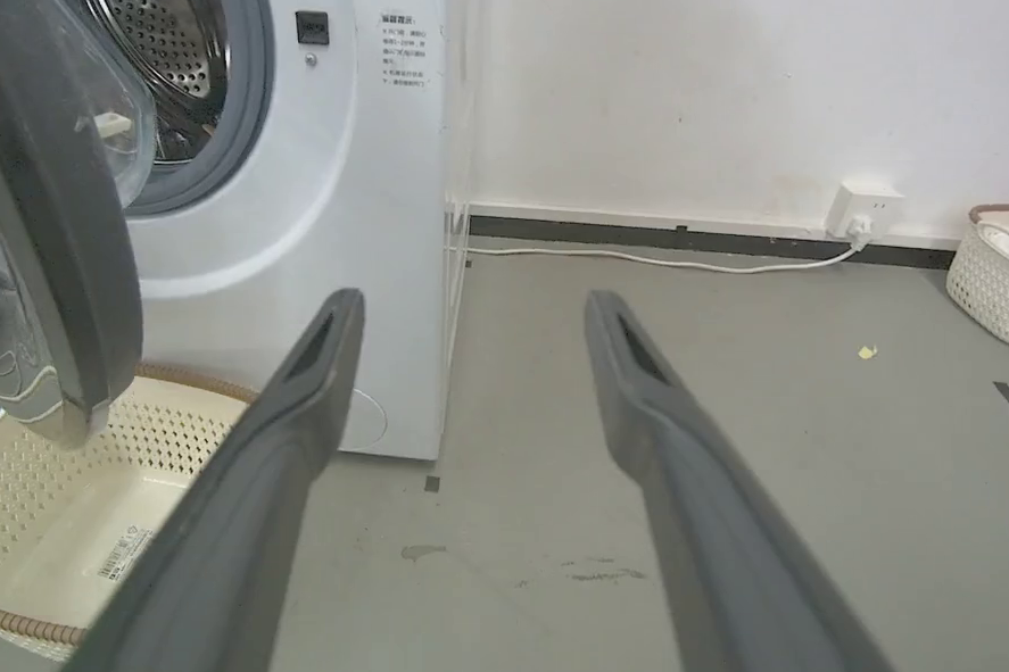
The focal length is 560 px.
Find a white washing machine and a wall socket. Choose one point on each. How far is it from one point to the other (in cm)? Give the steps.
White washing machine: at (181, 75), depth ~ 81.3 cm
Wall socket: at (868, 200), depth ~ 95.0 cm
Difference across the image ~ 113.5 cm
Depth difference = 95.0 - 81.3 = 13.7 cm
Distance = sqrt(difference across the image**2 + depth difference**2) = sqrt(113.5**2 + 13.7**2) = 114.3 cm
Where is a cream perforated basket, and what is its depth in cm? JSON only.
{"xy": [14, 536], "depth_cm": 54.2}
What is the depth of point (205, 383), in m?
0.565
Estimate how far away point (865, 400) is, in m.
0.767
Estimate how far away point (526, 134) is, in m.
0.959
